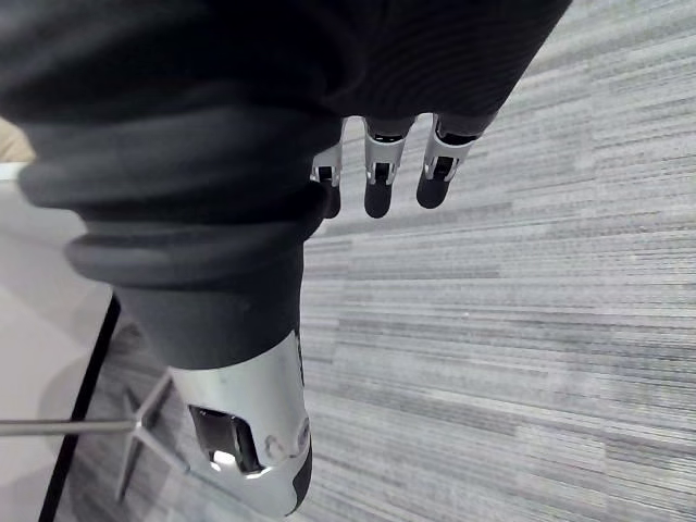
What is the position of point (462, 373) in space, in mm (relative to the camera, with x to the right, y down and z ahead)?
(195, 158, 519)

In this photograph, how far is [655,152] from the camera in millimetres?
473

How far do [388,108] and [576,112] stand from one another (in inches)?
26.42

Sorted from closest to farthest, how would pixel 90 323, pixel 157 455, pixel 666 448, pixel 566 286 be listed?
pixel 666 448
pixel 566 286
pixel 157 455
pixel 90 323

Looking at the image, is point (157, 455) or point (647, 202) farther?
point (157, 455)

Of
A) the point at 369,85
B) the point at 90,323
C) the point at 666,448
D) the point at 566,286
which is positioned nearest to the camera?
the point at 369,85

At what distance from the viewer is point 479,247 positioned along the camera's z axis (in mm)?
575

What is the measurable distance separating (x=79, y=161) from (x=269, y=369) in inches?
1.87

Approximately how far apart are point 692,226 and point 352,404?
1.849ft

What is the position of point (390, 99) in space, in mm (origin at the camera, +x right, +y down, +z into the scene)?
(11, -36, 69)

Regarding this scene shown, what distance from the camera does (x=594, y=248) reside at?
0.48 m

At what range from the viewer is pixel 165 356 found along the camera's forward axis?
63mm

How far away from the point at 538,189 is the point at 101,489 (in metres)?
1.33

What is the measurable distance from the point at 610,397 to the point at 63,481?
153.9cm

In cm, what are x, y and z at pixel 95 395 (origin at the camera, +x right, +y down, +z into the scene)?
(-85.1, 42.6, 114.1)

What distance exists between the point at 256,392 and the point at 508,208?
604 millimetres

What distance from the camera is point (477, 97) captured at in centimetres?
7.3

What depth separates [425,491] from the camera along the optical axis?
1.611ft

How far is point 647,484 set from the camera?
36.8 cm

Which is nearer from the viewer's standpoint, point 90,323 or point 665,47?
point 665,47

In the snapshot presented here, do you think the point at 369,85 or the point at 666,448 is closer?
the point at 369,85

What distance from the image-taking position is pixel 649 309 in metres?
0.42

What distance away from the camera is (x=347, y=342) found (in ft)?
2.16
